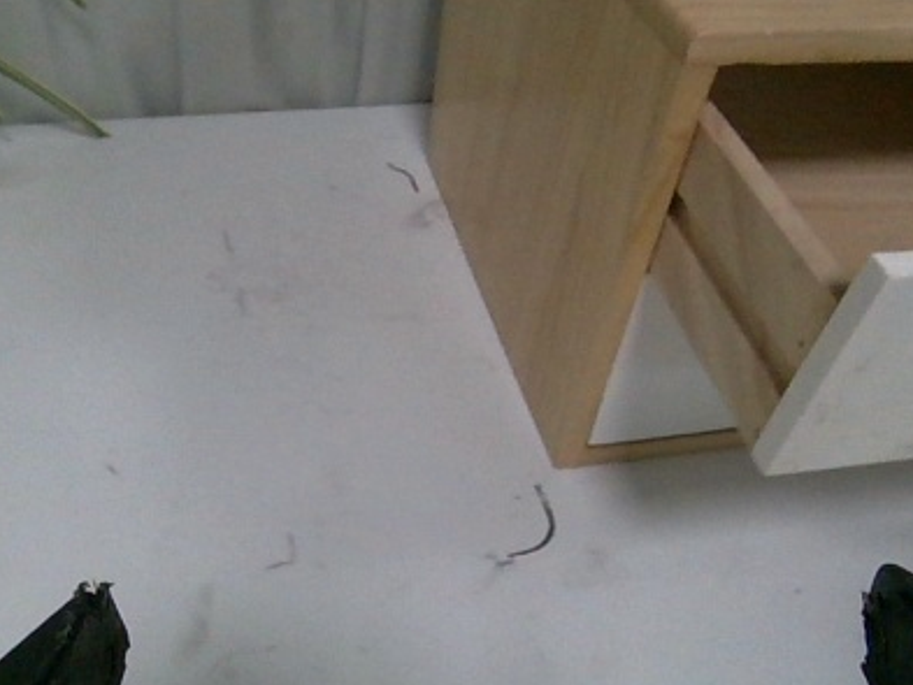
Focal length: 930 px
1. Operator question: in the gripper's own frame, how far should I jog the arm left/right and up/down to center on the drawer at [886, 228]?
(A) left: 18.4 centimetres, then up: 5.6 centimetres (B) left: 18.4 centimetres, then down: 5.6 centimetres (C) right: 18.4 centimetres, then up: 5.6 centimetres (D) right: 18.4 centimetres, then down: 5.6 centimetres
(D)
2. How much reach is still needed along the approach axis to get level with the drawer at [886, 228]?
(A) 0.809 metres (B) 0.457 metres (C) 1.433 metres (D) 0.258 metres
(D)
